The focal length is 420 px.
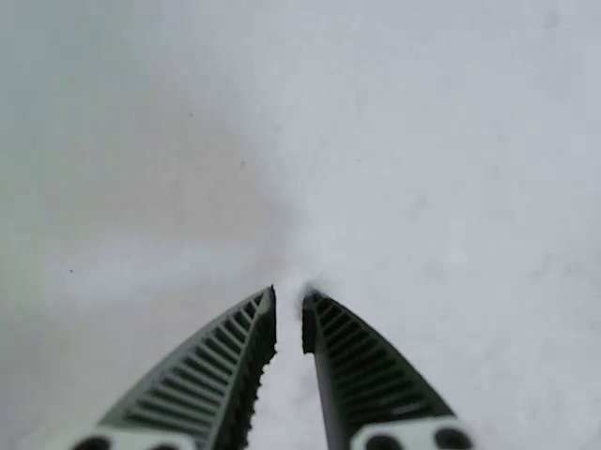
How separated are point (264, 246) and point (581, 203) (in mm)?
114

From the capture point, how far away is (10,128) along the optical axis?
0.140 m

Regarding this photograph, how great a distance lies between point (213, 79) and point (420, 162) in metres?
0.076

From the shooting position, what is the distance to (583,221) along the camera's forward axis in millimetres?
153

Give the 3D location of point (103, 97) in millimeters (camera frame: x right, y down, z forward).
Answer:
(-65, -42, 141)

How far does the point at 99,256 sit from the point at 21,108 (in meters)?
0.055

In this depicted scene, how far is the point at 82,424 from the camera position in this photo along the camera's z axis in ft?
0.492

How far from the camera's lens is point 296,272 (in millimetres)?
149

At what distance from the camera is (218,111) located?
0.143 meters

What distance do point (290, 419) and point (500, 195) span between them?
0.110 meters

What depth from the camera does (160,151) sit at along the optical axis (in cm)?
14.3

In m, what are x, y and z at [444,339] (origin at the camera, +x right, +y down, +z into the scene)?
(0.052, 0.042, 0.154)

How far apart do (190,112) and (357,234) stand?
0.232 ft

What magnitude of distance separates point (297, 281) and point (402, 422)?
0.074m

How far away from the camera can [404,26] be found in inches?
5.65

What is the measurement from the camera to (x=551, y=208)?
0.498 ft

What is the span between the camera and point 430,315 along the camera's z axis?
15.3cm

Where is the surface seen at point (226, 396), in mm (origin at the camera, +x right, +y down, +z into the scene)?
(-15, 35, 88)
